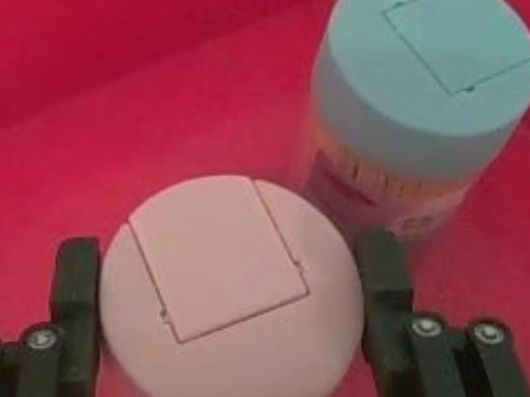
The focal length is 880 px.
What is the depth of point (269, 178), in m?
0.265
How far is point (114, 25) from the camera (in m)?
0.264
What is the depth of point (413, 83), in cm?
18.9
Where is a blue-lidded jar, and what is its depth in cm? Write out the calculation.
Pixel: (422, 60)
Edges: (312, 72), (508, 137)
Span in the image = √((508 − 312)² + (137 − 72)²) = 206 px
Physical span ≈ 4.4 cm
Distance from the camera = focal length × physical span ÷ span in the image = 880 × 4.4 ÷ 206 = 18.8 cm
